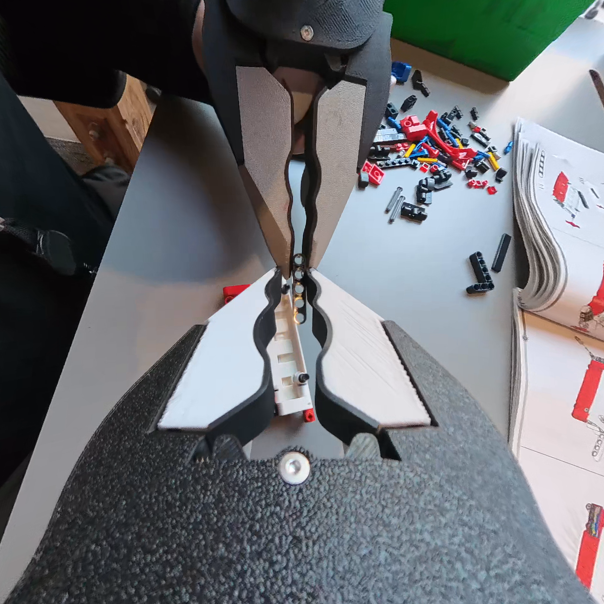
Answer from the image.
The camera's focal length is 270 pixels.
Q: Is the separation between the white panel located at (288, 361) and the camera under 0.3 meters?
A: Yes
Q: closest to cam between the beam located at (299, 291) and the black pin located at (302, 377)?
A: The beam
Q: Guess how far the surface at (572, 505) is from the lens.
A: 0.204 meters
Q: How much further from the camera does the surface at (603, 288) appear to be than the surface at (210, 36)?
A: 0.107 meters
Q: Work out how far the surface at (232, 141) is from the camera's viewpoint.
A: 0.125 meters
